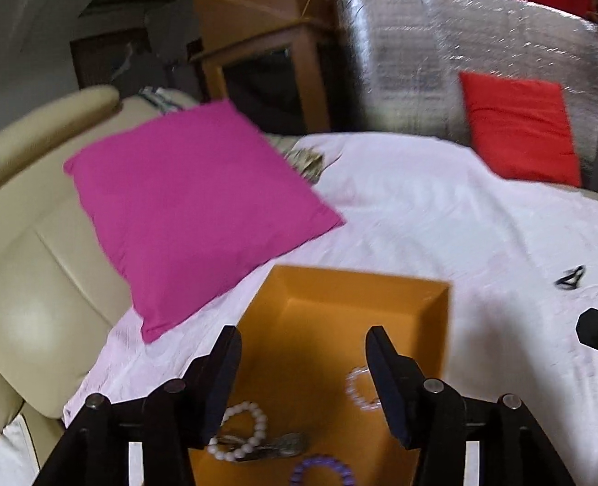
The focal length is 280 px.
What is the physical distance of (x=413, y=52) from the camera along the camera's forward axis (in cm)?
75.7

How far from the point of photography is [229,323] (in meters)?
0.36

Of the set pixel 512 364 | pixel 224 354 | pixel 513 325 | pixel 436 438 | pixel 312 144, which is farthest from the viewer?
pixel 312 144

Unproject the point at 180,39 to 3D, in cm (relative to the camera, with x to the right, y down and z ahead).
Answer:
(-205.7, -358.5, 362.5)

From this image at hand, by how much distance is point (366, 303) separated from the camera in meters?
0.31

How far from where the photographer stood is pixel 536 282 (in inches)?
11.10

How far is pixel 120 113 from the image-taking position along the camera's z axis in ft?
1.96

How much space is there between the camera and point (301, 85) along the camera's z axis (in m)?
0.80

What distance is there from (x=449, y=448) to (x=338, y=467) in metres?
0.20

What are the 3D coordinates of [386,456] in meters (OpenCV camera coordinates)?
(0.075, 0.180, 0.179)

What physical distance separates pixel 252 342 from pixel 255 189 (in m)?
0.25

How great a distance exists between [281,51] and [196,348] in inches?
33.47

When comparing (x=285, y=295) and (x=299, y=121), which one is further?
(x=299, y=121)

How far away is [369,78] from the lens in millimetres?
882

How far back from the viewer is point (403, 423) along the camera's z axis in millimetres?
66

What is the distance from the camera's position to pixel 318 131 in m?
0.88

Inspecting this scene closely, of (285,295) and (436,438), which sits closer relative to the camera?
(436,438)

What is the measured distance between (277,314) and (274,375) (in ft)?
0.27

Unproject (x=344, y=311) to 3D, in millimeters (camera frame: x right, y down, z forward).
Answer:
(54, 81, 323)

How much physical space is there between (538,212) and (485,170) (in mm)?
162

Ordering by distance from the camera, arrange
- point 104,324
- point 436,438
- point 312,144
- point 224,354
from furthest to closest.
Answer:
point 312,144 > point 104,324 > point 224,354 > point 436,438

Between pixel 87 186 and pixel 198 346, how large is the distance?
0.32 m

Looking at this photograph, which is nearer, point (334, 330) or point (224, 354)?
point (224, 354)
